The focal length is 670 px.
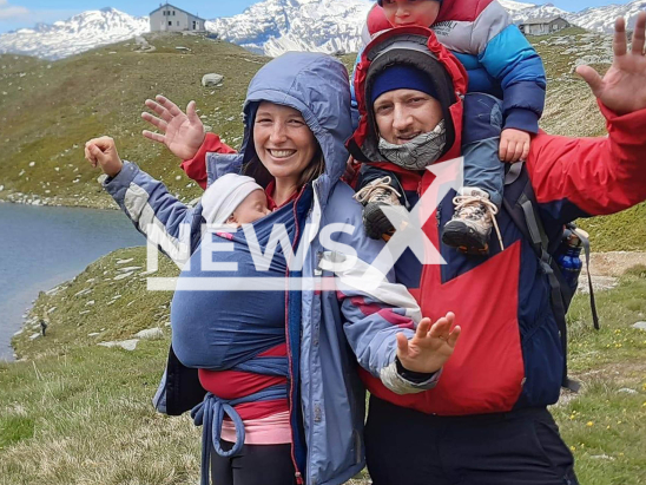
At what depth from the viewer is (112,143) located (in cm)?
405

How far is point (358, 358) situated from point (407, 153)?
3.09 feet

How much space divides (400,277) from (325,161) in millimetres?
668

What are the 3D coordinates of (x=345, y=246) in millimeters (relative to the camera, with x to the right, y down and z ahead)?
(106, 16, 3102)

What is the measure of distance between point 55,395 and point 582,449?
734cm

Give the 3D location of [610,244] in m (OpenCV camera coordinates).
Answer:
(9.93, 0.08, 23.40)

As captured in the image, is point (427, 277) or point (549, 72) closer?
point (427, 277)

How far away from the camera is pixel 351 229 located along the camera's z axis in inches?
123

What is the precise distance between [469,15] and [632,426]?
5241mm

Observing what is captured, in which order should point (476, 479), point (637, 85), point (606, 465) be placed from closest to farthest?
point (637, 85) < point (476, 479) < point (606, 465)

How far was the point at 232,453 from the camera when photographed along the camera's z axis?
3168mm

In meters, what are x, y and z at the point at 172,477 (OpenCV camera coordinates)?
(-1.38, 2.16, 6.12)

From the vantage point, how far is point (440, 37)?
3.36 m

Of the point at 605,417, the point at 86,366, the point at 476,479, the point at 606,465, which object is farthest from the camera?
the point at 86,366

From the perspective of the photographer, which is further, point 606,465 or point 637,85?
point 606,465

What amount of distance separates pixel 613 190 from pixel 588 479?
150 inches

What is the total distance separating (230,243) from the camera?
3274 millimetres

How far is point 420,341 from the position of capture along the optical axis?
2610mm

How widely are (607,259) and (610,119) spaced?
60.7ft

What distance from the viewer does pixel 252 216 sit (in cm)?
343

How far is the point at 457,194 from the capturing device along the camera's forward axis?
3.00 meters

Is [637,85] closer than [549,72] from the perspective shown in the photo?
Yes

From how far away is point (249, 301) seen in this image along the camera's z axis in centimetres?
319
